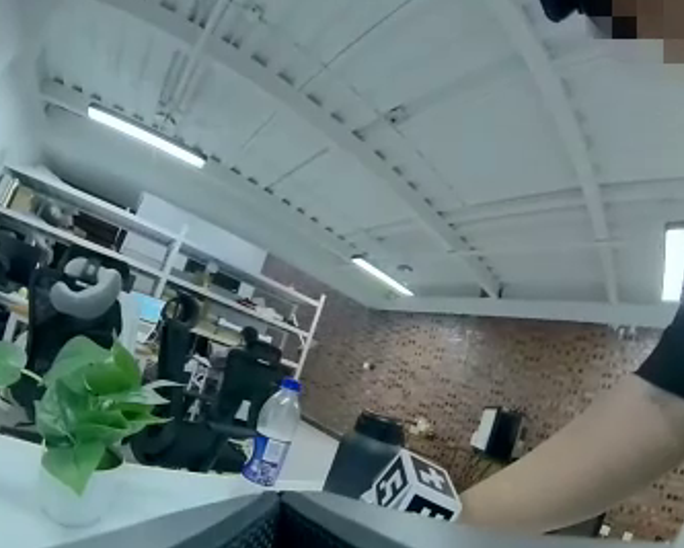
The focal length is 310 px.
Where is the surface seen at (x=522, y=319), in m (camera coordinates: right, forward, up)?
(2.418, 3.991, -0.520)

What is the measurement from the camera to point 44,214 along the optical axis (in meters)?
2.506

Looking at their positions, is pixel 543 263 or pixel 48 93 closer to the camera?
pixel 48 93

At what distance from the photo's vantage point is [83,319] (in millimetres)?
961

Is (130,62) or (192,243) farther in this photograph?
(192,243)

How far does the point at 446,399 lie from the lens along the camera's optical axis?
3946mm

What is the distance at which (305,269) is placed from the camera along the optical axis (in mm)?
4700

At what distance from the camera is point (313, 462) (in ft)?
9.655

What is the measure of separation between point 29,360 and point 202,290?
2.175 m

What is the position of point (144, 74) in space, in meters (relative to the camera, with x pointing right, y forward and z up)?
(-1.594, 2.215, 1.849)

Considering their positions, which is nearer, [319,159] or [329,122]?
[329,122]

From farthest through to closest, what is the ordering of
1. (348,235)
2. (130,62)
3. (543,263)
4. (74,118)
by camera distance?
(348,235) → (543,263) → (74,118) → (130,62)

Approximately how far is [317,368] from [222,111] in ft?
14.160

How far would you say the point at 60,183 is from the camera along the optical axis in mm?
2268

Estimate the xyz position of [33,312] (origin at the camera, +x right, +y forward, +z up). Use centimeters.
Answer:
(-135.5, 95.2, -11.4)

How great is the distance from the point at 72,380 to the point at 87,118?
385.6cm

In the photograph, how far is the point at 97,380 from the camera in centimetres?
24.6

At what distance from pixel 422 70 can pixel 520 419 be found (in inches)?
123.93

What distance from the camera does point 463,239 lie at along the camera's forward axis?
3.646m

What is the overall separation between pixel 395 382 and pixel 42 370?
4343mm

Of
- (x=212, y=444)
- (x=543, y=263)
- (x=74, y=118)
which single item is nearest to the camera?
(x=212, y=444)

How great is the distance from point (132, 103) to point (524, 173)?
3.604 meters

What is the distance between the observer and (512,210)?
2907 mm
